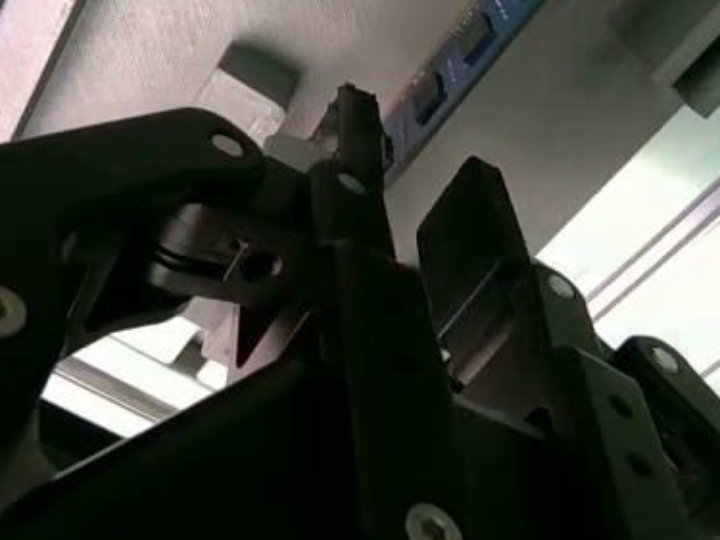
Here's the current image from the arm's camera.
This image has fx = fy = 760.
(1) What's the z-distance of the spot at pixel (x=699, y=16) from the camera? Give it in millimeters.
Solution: 136 mm
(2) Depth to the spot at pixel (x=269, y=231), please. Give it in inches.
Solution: 4.3 in
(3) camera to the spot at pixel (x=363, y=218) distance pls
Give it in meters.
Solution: 0.113 m
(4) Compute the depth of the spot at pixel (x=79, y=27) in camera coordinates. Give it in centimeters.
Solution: 16.0 cm
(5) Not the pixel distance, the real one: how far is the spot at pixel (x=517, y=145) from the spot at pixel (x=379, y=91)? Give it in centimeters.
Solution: 3.4 cm
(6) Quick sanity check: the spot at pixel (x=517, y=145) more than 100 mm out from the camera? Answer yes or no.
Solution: Yes
